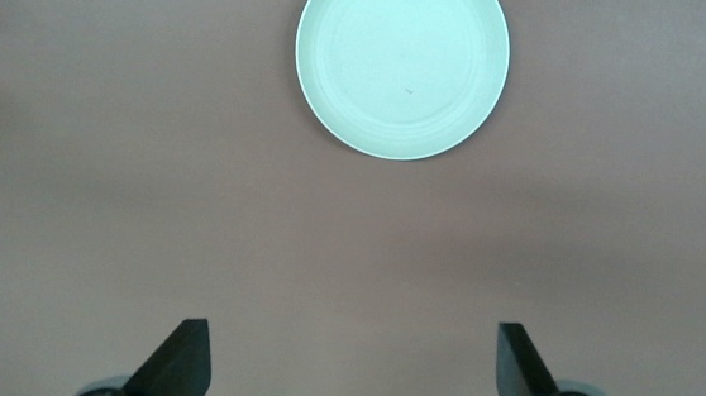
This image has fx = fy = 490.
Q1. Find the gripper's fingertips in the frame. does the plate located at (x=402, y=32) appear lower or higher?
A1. Higher

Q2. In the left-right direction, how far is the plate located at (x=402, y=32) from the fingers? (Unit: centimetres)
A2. Right 2.8 cm

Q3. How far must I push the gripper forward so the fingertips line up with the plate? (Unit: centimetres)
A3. About 38.7 cm

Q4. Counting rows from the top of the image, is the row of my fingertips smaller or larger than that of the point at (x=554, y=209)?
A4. Larger

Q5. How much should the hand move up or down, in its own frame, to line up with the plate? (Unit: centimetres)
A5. Up 14.9 cm

